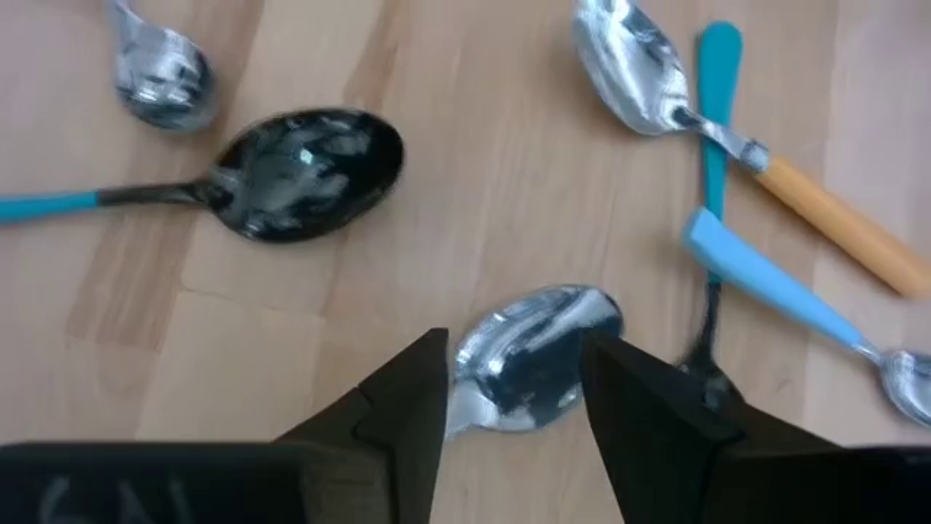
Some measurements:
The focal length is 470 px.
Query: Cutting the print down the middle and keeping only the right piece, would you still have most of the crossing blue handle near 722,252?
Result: yes
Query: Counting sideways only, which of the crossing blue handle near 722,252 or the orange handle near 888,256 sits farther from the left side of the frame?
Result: the orange handle
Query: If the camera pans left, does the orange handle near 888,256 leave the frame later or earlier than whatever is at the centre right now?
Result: earlier
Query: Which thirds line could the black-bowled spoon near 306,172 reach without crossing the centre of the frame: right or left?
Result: left
